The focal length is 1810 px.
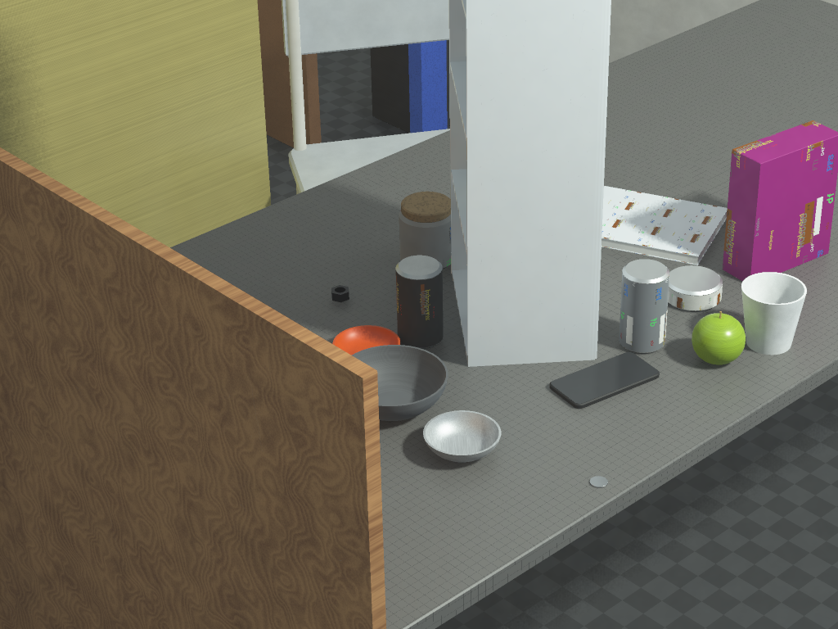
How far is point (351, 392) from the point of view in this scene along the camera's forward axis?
1.880 metres

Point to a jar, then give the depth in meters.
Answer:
(425, 226), 2.741 meters

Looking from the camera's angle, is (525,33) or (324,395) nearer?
(324,395)

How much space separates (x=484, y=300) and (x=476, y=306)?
0.56 inches

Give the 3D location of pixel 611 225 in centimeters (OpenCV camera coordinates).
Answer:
(30.5, -14.1, 287.1)

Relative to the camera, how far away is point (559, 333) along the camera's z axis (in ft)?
8.334

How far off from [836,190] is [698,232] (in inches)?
11.84

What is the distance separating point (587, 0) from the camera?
2.285 metres

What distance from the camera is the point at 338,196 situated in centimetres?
300.8

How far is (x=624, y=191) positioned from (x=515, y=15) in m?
0.737

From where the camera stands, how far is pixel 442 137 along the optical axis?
3.193 metres

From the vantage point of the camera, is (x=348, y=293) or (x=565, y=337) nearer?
(x=565, y=337)

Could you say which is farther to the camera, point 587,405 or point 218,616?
point 587,405

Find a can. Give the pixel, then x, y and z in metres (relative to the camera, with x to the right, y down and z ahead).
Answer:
[644,305], at (0.315, -0.012, 2.533)

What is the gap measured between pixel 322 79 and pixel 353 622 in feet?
11.908

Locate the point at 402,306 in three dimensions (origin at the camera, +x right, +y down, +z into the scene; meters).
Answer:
(-0.024, -0.011, 2.571)

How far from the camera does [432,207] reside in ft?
9.030

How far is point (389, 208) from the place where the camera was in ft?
9.738

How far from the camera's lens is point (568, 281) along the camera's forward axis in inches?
98.31
